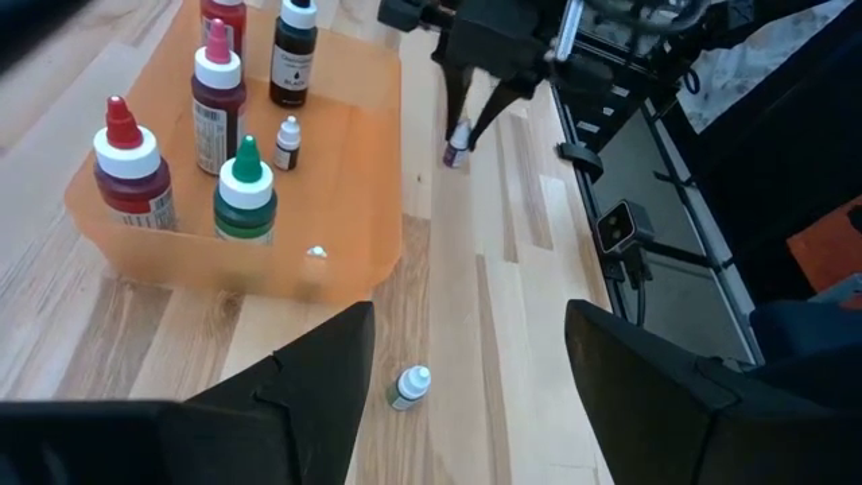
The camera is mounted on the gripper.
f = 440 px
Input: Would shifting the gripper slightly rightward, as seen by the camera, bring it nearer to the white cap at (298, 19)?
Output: no
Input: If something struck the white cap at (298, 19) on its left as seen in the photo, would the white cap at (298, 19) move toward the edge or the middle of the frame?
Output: the middle
